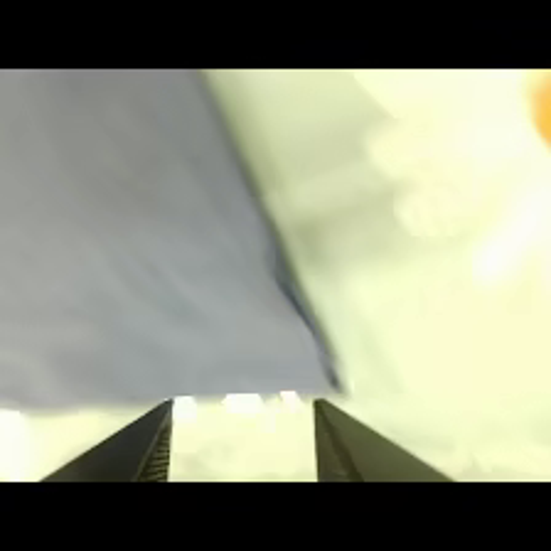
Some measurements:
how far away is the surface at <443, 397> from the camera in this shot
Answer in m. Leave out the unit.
0.213
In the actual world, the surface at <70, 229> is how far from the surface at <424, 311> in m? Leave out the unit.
0.158
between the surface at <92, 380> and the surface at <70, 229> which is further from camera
surface at <92, 380>
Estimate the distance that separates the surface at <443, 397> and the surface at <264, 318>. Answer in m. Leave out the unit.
0.076
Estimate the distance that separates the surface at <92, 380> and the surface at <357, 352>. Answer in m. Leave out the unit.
0.165
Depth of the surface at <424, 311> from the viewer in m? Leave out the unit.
0.196
